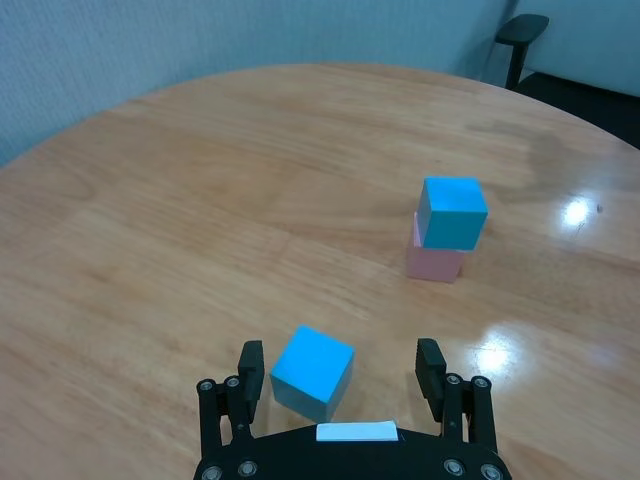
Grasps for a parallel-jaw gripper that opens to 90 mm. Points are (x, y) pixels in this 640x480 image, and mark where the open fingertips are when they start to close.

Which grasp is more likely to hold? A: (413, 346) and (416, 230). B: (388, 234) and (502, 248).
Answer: B

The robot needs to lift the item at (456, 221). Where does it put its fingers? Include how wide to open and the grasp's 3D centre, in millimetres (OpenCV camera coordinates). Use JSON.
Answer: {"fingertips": [[398, 229], [487, 234]], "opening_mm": 53, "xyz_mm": [77, -7, 237]}

